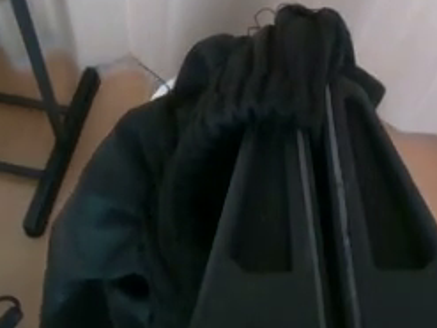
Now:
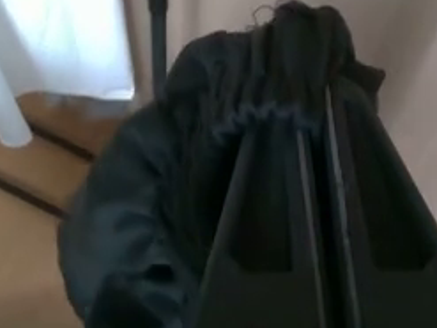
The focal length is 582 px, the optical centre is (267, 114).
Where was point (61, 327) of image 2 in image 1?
out of view
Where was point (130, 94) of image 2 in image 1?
out of view
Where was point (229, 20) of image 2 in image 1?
out of view
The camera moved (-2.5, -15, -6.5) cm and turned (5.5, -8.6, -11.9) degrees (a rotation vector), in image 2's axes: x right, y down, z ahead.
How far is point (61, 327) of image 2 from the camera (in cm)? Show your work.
Same point in image 1: out of view, so can't triangulate
Depth ≈ 121.9 cm
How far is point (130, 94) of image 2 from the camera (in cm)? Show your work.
Same point in image 1: out of view, so can't triangulate
Depth ≈ 120.6 cm
